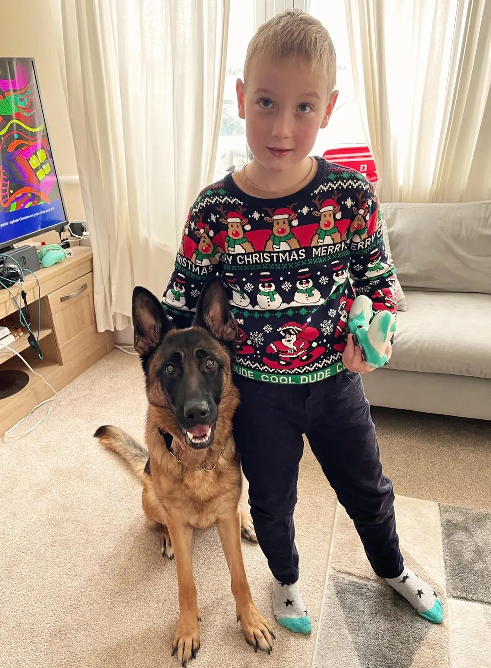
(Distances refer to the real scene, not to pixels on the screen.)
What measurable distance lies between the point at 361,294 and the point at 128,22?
2.16m

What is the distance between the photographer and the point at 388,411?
2.40 metres

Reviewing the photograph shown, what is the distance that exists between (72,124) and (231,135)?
0.94 metres

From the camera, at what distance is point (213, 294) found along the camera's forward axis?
1.08m

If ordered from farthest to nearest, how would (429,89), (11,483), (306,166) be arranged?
(429,89), (11,483), (306,166)

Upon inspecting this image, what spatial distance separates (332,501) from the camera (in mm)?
1842

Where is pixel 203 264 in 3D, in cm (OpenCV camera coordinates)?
(-10, -17, 112)

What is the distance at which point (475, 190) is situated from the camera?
2543 mm

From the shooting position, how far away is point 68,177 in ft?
9.81

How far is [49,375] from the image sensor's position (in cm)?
263

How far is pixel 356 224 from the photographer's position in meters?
1.04

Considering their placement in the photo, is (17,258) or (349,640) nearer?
(349,640)

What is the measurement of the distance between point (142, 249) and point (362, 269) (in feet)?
6.40

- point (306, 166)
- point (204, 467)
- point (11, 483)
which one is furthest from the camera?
point (11, 483)

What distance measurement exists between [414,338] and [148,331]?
4.38 feet

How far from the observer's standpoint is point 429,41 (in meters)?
2.33

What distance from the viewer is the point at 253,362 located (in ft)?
3.67

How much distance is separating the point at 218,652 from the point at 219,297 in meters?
1.03

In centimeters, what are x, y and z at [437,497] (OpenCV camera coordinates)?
(76, 65, 183)

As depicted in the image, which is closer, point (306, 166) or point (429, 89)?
point (306, 166)

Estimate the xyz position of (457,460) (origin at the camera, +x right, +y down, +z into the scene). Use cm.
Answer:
(94, 56, 204)

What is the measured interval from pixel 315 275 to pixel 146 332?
43 cm

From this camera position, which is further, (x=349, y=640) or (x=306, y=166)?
(x=349, y=640)
